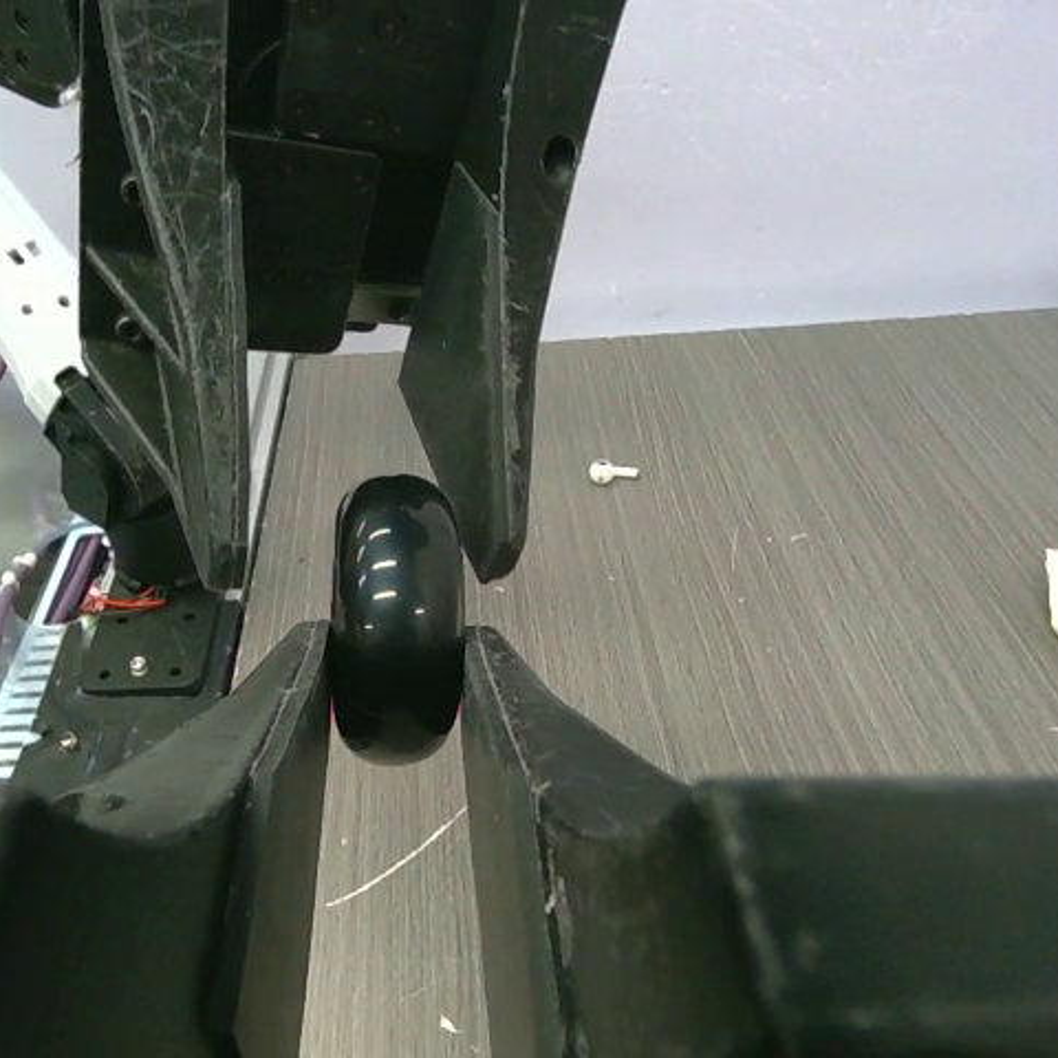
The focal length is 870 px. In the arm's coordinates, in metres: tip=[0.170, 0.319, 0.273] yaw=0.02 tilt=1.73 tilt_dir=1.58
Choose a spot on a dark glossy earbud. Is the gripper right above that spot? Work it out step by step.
Dark glossy earbud: at (400, 567)
Going straight down, the gripper lands at: (396, 642)
Error right in the picture ≈ 0.002 m
Error up in the picture ≈ -0.006 m, ignoring height (the point only appears above the landing spot because of the viewpoint)
Picture right, in the arm's axes = (cos(yaw), sin(yaw)) = (cos(0.02), sin(0.02)) = (1.000, 0.020)
Picture up, in the arm's axes = (-sin(yaw), cos(yaw)) = (-0.020, 1.000)
Move = error right × picture right + error up × picture up = 0.002 × (1.000, 0.020) + (-0.006) × (-0.020, 1.000) = (0.002, -0.006) m
New position = tip + move = (0.170, 0.319) + (0.002, -0.006) = (0.172, 0.313) m
Length of the move = √(0.002² + (-0.006)²) = 0.006 m
Lined up (within 0.02 m)? 0.006 < 0.02, so yes
